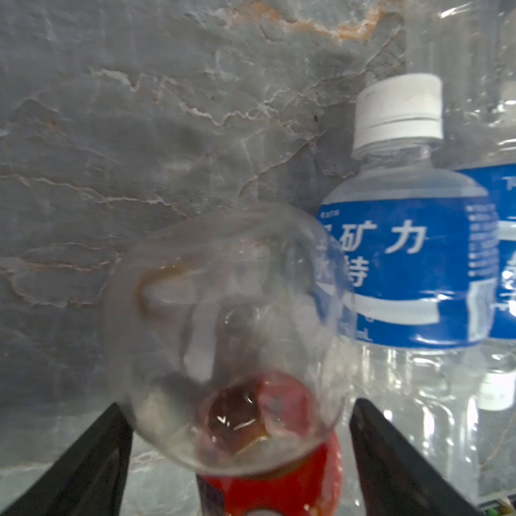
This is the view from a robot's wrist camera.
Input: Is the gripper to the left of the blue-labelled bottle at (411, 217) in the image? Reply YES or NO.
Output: YES
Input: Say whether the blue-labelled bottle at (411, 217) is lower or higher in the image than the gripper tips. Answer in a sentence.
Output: The blue-labelled bottle at (411, 217) is higher in the image.
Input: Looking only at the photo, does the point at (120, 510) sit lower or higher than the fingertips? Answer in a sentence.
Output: The point at (120, 510) is lower in the photo.
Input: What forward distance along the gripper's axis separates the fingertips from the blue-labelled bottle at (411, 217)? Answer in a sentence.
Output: Along where the gripper points, the separation between its tips and the blue-labelled bottle at (411, 217) is 2.2 centimetres.
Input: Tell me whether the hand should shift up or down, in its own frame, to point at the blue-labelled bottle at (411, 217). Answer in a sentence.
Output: In gripper coordinates, pointing straight at the blue-labelled bottle at (411, 217) requires the gripper to move up.
